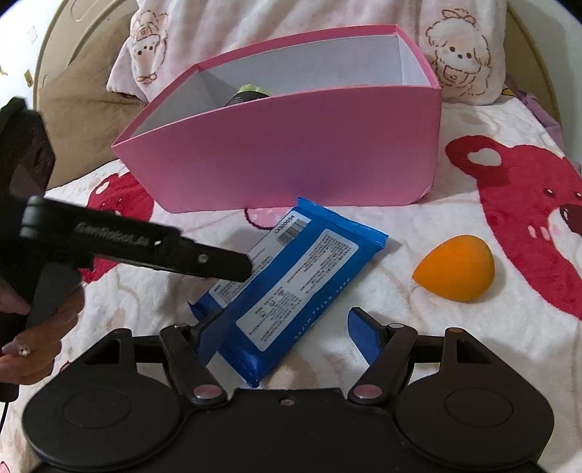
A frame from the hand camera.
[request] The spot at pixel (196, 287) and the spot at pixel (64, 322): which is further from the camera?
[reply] The spot at pixel (196, 287).
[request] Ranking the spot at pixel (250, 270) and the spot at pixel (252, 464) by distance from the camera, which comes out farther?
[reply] The spot at pixel (250, 270).
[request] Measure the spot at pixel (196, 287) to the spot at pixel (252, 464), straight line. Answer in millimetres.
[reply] 182 millimeters.
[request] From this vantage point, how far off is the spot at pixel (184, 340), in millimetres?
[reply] 83 millimeters.
